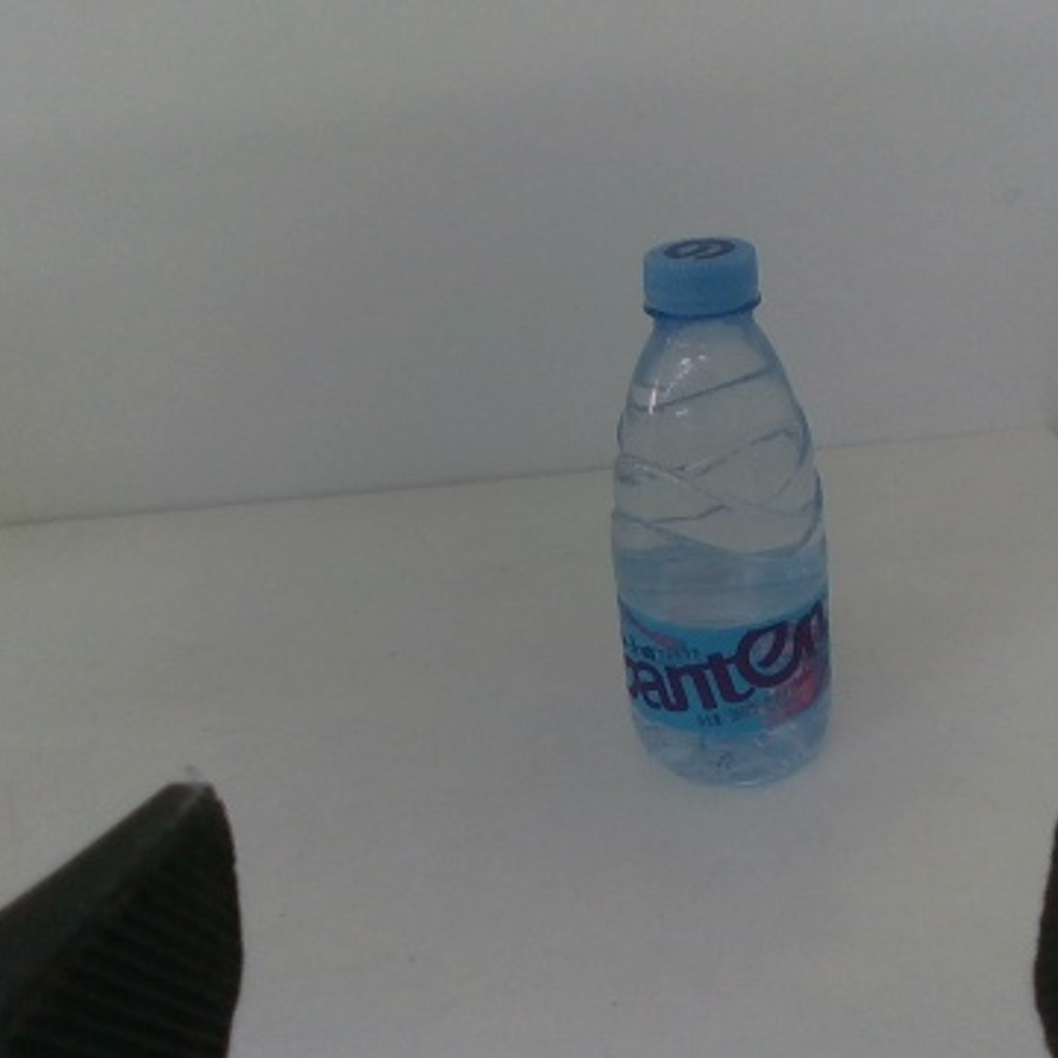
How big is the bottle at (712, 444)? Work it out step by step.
Real span ≈ 16.2 cm
Opposite edges: (700, 239), (732, 781)
Span in the image = √((732 - 700)² + (781 - 239)²) = 543 px
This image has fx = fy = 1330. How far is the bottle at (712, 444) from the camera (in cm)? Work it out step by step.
Distance = focal length · real span / span in the image = 1330 · 16.2 / 543 = 39.7 cm
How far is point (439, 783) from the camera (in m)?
0.432
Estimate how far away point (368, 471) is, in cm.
65.9
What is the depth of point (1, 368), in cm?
63.7
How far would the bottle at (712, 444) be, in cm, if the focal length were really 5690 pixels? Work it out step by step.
Distance = focal length · real span / span in the image = 5690 · 16.2 / 543 = 169.8 cm
